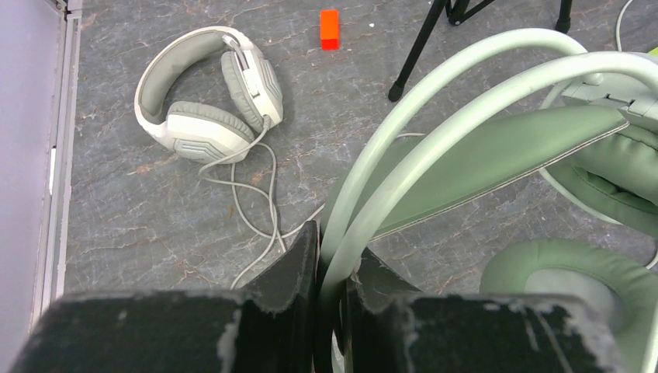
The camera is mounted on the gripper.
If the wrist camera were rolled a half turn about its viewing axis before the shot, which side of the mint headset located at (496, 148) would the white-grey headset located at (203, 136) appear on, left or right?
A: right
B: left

A

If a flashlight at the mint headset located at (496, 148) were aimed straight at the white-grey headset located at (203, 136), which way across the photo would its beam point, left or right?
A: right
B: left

B

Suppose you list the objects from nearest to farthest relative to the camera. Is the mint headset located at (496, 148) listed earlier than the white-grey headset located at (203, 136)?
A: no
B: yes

B

